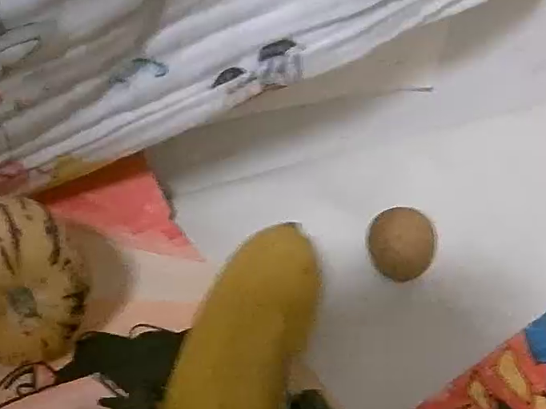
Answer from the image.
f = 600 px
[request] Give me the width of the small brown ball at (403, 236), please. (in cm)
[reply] 2.5 cm
